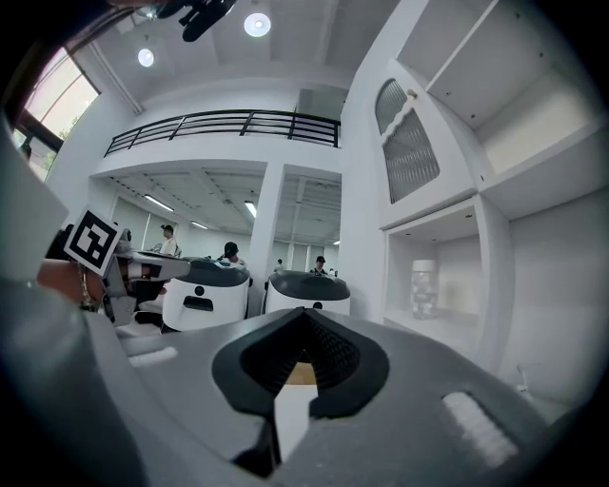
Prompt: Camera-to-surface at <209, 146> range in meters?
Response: 1.59 m

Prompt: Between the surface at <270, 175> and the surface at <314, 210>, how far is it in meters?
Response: 2.01 m

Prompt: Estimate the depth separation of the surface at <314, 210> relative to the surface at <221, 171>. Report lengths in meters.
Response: 1.29 m

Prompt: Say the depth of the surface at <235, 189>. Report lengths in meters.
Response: 2.81 m

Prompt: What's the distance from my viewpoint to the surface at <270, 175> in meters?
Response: 1.62 m

